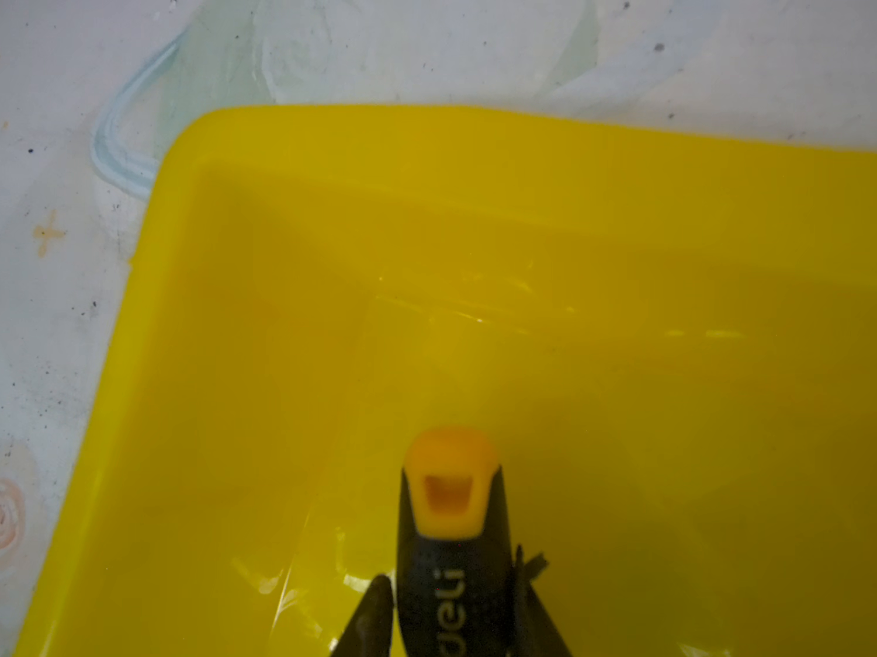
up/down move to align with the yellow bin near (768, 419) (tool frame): Up 3.0cm
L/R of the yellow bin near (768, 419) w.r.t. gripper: Right
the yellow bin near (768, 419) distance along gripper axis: 2.3cm
